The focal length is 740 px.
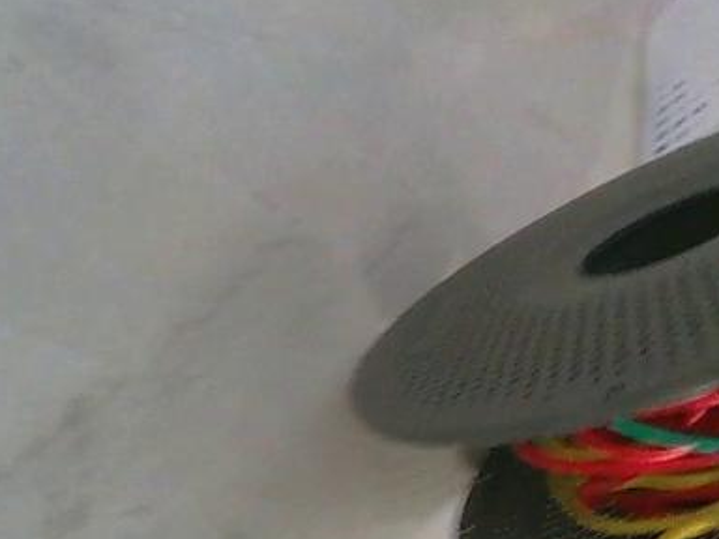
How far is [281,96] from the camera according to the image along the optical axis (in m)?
0.250

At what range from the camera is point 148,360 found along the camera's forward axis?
0.629 feet

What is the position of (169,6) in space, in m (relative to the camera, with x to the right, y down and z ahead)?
(-0.056, -0.077, 0.229)

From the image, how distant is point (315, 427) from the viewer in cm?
22.1

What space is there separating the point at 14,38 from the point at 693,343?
17.3cm

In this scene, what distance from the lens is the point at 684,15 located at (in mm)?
459

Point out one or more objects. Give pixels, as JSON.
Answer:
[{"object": "spool", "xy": [592, 339]}]

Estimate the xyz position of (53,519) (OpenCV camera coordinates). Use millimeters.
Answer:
(-67, 55, 165)

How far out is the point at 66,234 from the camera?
0.615 feet

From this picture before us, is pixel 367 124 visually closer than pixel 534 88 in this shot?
Yes

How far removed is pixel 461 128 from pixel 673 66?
0.206 meters

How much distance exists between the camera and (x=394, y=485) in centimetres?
23.6

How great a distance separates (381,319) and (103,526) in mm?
113

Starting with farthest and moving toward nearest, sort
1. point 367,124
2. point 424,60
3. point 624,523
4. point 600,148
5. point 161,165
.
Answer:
point 600,148 > point 424,60 > point 367,124 > point 161,165 > point 624,523

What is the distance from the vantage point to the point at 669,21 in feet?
1.548

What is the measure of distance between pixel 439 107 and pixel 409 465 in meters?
0.150

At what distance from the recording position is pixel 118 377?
0.608 feet

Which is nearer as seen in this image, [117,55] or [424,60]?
[117,55]
